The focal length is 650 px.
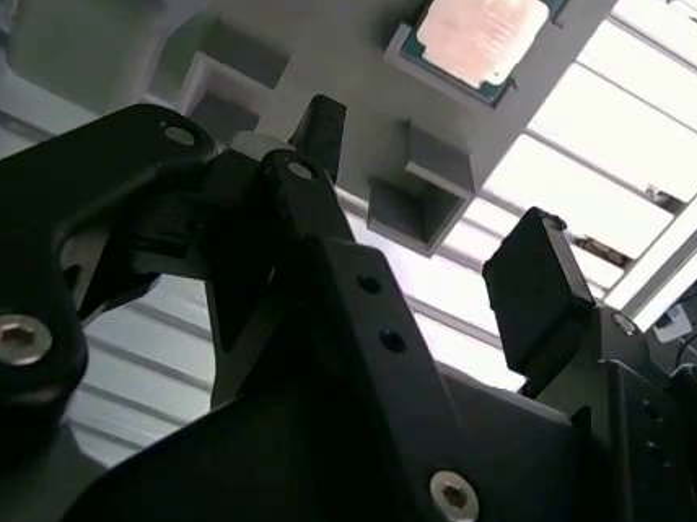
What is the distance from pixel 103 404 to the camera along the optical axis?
42.4cm

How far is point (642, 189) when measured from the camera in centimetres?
30.9

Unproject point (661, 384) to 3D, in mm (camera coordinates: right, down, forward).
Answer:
(54, 21, 108)

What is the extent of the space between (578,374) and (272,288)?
0.172 feet

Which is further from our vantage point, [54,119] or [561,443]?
[54,119]

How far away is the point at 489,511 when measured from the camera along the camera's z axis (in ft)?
0.209

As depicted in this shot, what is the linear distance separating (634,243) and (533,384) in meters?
0.235

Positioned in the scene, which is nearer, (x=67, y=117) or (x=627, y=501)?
(x=627, y=501)

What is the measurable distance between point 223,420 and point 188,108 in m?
0.208

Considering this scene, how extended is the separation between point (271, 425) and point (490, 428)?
29mm

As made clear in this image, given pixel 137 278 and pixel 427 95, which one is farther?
pixel 427 95

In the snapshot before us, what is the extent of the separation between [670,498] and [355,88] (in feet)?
0.773

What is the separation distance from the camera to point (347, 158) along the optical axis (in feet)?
0.998

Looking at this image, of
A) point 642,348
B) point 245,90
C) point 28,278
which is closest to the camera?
point 28,278

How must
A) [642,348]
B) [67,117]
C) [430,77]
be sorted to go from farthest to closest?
[67,117] > [430,77] > [642,348]

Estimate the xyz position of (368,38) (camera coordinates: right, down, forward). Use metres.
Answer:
(0.009, -0.096, 0.271)

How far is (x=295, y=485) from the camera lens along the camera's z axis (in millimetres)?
68

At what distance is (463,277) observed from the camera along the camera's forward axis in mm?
347

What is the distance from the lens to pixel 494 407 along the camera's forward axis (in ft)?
0.284

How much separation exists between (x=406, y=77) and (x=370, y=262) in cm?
20.6

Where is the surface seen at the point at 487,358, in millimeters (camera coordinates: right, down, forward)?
(82, 57, 379)

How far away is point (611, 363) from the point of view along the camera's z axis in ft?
0.327

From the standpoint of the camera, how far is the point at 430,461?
2.57 inches
